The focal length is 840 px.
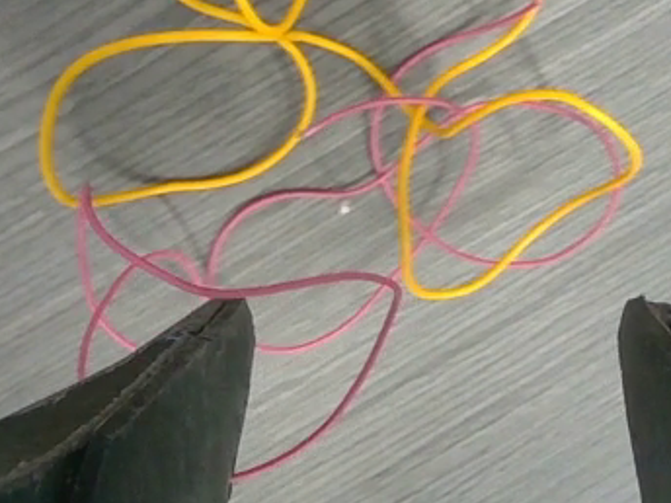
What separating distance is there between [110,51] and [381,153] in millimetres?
60

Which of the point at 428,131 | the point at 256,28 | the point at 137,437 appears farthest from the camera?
the point at 428,131

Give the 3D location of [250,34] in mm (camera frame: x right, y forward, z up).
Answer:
(-16, 170, 43)

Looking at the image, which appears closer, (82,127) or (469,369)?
(82,127)

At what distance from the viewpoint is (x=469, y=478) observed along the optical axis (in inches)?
9.97

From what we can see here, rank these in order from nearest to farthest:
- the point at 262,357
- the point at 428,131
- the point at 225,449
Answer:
the point at 225,449 → the point at 428,131 → the point at 262,357

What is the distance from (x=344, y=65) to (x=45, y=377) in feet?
0.325

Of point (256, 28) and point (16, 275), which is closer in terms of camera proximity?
point (256, 28)

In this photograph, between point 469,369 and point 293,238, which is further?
point 469,369

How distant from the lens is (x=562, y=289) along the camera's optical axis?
22.3cm

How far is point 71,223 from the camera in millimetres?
187

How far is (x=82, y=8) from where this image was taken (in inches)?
6.47

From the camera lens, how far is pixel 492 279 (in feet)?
0.707

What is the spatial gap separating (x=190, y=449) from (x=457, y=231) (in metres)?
0.108

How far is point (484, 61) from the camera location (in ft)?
0.604

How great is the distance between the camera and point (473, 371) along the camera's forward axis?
0.231 metres

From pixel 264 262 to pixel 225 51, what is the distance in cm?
5.1

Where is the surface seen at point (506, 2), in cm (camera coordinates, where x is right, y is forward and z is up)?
(3.7, 17.8, 5.4)

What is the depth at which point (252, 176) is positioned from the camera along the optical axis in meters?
0.189

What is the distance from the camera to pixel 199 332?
125 mm

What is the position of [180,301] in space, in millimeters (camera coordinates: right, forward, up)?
(-35, 202, -11)

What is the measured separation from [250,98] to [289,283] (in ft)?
0.155

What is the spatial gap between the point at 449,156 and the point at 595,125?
3.7 centimetres
